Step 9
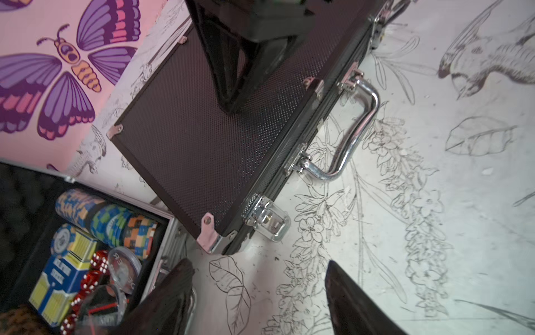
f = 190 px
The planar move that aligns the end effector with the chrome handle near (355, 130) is ten centimetres right and three centimetres up.
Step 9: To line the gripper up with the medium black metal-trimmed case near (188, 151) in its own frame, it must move two centimetres up.
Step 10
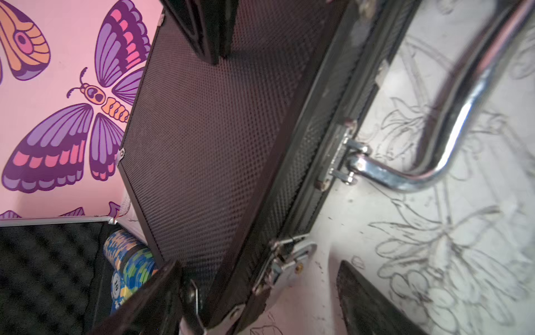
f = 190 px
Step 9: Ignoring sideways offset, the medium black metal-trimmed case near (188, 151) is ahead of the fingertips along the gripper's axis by ten centimetres.
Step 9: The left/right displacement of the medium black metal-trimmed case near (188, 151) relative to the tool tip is seven centimetres left.
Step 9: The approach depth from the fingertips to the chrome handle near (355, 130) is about twelve centimetres.
